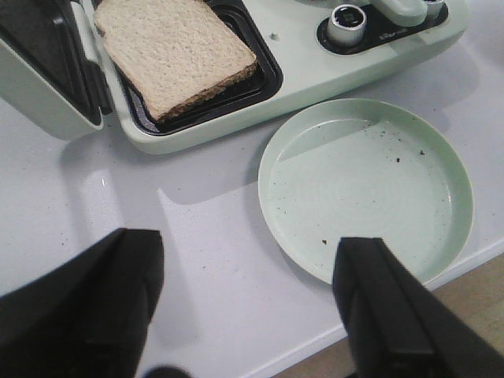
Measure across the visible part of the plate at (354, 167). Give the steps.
Actual size ≈ 18.7 cm
Opposite edges: (259, 192), (470, 189)
Size in the image = sqrt((470 - 259)^2 + (192 - 189)^2) = 211 px
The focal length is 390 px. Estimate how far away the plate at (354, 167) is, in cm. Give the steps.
Depth = focal length * actual size / size in the image = 390 * 18.7 / 211 = 34.6 cm
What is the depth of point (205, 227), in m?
0.353
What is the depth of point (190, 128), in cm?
32.8
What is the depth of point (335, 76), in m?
0.354
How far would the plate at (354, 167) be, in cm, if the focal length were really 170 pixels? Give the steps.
Depth = focal length * actual size / size in the image = 170 * 18.7 / 211 = 15.1 cm
